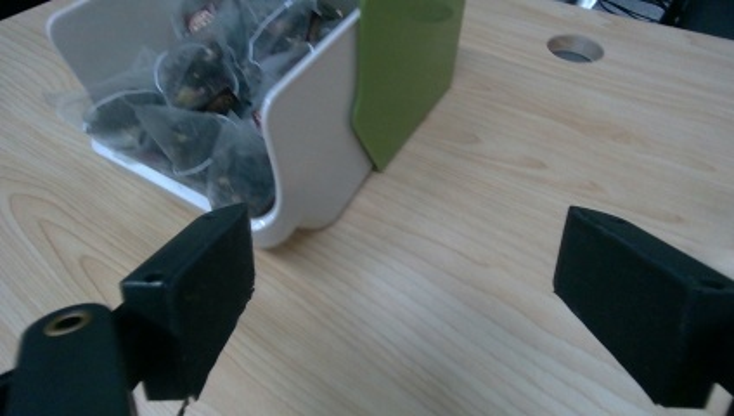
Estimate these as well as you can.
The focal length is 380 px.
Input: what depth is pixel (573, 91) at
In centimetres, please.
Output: approx. 31.2 centimetres
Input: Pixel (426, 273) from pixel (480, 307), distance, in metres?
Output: approx. 0.034 metres
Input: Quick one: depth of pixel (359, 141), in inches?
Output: approx. 8.6 inches
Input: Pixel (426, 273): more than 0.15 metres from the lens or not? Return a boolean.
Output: true
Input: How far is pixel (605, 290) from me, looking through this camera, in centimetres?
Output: approx. 7.8 centimetres
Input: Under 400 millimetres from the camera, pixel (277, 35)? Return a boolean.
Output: true
